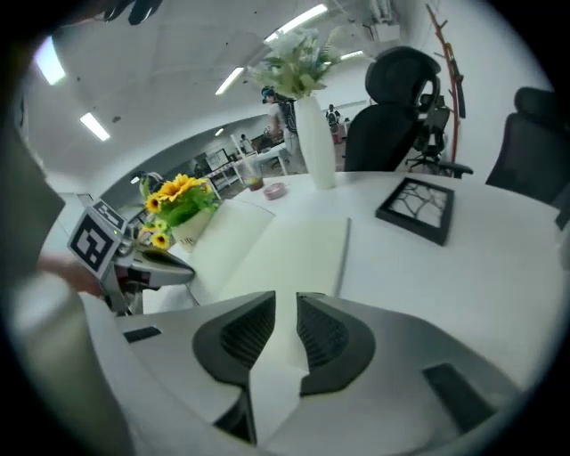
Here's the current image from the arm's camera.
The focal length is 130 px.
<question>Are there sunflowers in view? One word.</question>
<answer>Yes</answer>
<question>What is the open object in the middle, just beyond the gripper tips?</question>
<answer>An open book with blank pages</answer>
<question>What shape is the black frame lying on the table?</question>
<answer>The black frame is rectangular.</answer>
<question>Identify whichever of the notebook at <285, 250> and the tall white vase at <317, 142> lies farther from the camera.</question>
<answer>the tall white vase</answer>
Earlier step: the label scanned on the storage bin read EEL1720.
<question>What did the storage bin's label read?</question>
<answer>The storage bin's label read EEL1720.</answer>
